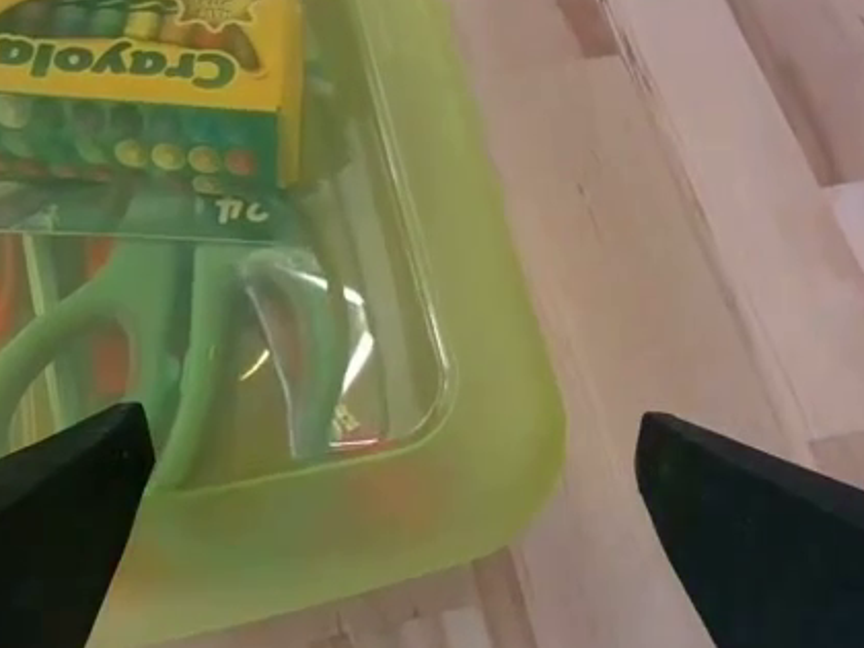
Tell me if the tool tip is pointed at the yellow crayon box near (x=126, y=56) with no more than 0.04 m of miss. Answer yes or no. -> no
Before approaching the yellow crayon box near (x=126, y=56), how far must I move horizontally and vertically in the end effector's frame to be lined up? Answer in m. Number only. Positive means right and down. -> [-0.053, -0.061]
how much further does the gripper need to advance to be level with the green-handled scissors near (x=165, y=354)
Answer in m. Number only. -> 0.041
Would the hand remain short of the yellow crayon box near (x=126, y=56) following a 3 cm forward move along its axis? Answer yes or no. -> yes
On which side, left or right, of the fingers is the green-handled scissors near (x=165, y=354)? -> left
